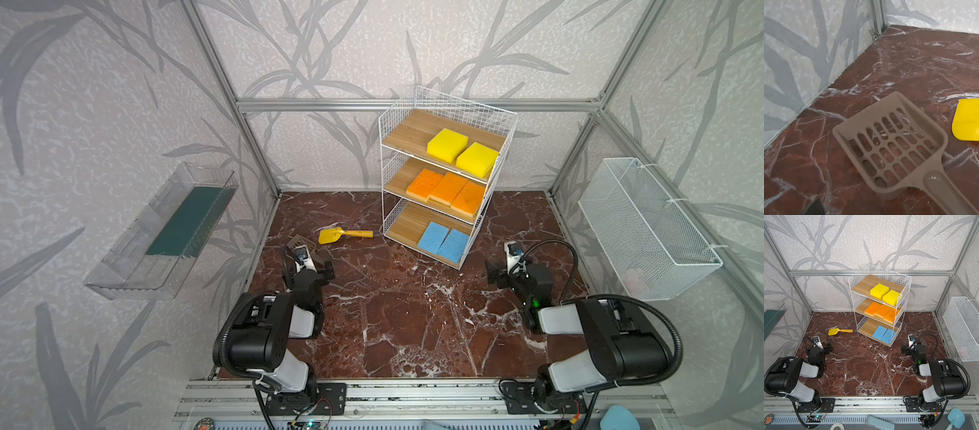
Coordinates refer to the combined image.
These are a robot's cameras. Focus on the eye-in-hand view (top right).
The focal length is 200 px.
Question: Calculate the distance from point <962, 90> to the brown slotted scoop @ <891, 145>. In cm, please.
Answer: 12.8 cm

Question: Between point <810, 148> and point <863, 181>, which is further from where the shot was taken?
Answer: Point <810, 148>

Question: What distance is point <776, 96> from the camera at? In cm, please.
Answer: 34.6 cm

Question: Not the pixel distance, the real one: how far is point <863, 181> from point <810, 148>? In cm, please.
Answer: 7.8 cm

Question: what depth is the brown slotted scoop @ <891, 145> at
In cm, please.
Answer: 22.8 cm

